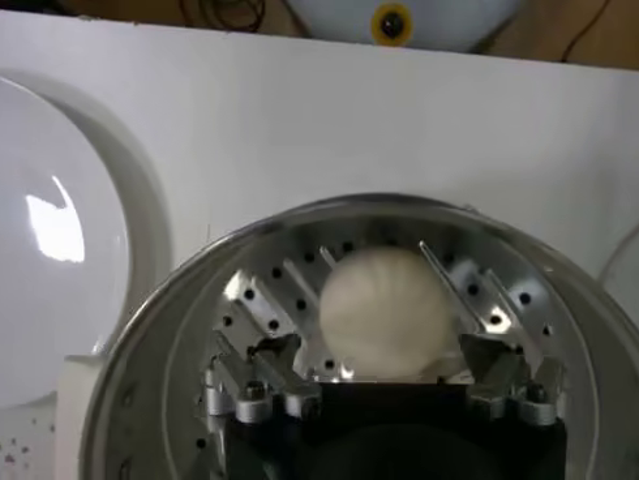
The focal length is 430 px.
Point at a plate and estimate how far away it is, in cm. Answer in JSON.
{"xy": [33, 227], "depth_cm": 41.4}
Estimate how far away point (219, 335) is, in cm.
26.7
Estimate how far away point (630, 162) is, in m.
0.394
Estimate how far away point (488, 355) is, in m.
0.194
